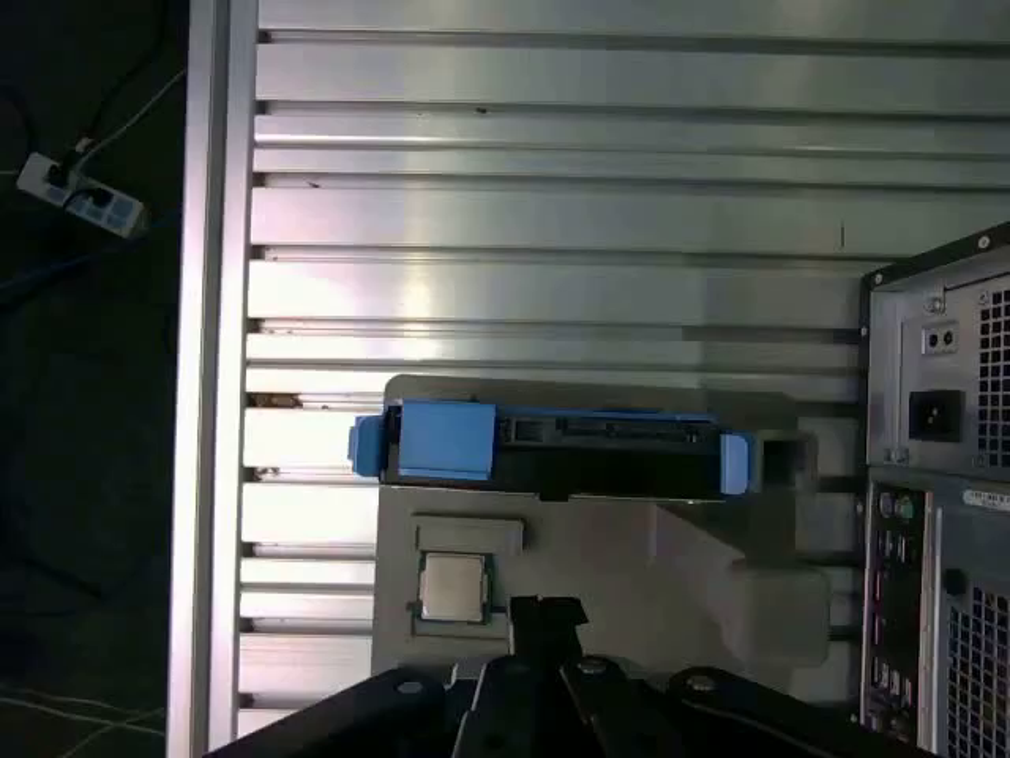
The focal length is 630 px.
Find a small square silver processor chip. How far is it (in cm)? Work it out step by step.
Location: (453, 580)
Edge pixels: (452, 553), (452, 621)
Apparent size = 621 − 553 = 68 px
Real size ≈ 3.3 cm
Depth = focal length × real size ÷ apparent size = 630 × 3.3 ÷ 68 = 30.6 cm
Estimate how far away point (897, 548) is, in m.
0.296
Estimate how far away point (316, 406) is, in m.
0.339
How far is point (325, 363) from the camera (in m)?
0.338
